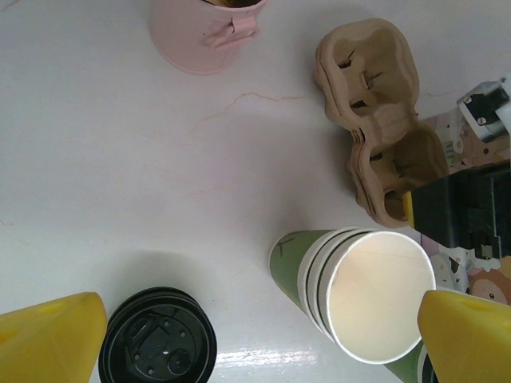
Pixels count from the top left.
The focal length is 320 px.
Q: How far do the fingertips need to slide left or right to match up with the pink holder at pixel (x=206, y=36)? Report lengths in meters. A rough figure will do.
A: 0.04 left
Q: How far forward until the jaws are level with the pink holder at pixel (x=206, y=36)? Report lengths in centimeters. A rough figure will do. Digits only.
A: 20
